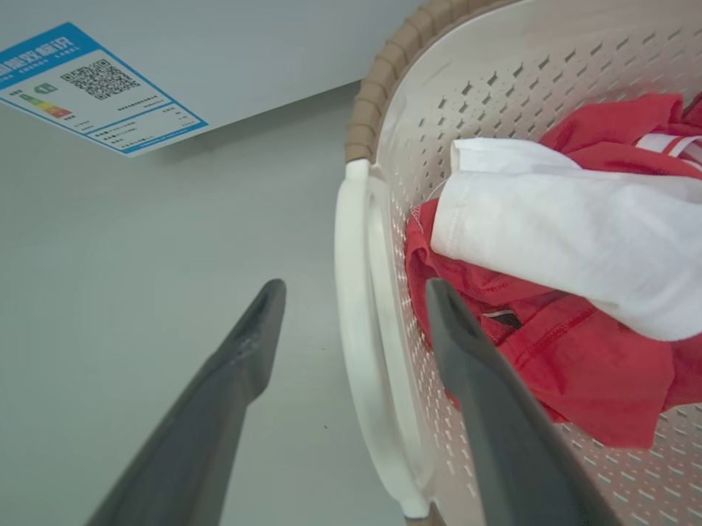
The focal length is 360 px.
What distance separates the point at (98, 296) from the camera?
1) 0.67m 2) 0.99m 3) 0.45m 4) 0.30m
4)
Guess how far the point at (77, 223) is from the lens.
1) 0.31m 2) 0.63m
1)
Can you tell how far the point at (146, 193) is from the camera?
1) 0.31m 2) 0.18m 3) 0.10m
1)
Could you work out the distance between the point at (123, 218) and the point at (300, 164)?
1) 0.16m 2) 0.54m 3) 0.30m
1)
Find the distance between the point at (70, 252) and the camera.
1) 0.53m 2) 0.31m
2)
